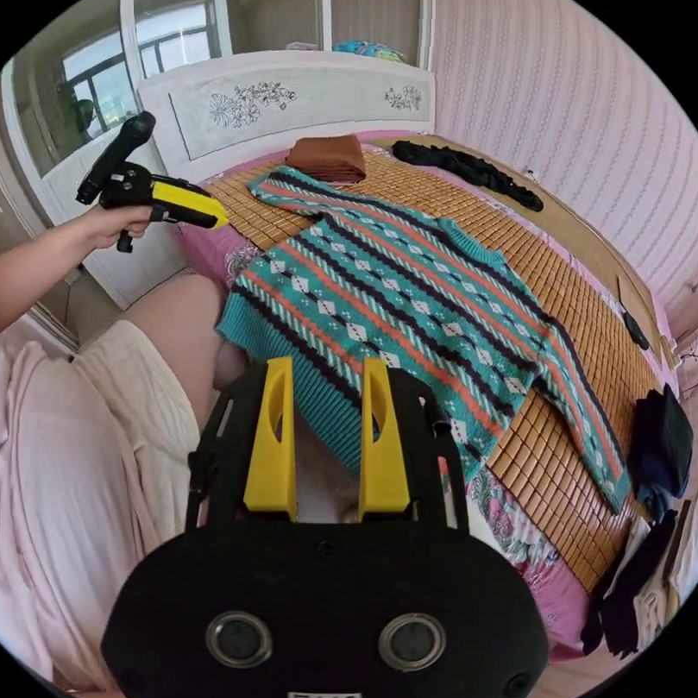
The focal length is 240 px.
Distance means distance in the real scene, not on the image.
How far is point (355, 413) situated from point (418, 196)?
74.4cm

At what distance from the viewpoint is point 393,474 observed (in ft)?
0.215

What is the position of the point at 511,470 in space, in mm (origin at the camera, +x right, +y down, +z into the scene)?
(261, 186, 304)

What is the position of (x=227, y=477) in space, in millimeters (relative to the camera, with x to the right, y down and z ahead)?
(-36, 38, 60)

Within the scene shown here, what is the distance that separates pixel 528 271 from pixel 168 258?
1.543 meters

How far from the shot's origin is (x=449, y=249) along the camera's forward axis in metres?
0.531

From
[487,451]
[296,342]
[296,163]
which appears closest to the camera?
[487,451]

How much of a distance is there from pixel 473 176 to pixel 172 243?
4.849ft

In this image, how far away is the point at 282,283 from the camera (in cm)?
43.1

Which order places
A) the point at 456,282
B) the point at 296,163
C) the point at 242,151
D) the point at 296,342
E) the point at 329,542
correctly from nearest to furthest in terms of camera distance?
the point at 329,542
the point at 296,342
the point at 456,282
the point at 296,163
the point at 242,151

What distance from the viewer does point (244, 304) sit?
0.446m

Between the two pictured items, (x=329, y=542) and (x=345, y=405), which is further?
(x=345, y=405)

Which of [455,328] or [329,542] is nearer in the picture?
[329,542]

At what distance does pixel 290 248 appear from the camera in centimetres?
47.6

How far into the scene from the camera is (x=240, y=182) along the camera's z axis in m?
0.724

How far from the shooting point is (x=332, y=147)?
0.680 metres

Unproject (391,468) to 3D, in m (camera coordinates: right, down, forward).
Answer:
(0.013, 0.036, 0.067)

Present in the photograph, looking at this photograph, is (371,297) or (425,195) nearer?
(371,297)

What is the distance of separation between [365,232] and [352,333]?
28.3cm

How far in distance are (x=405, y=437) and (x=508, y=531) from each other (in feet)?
1.270

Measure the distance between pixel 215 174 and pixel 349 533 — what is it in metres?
1.234

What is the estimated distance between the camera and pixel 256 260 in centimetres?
45.4

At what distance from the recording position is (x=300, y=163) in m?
0.618
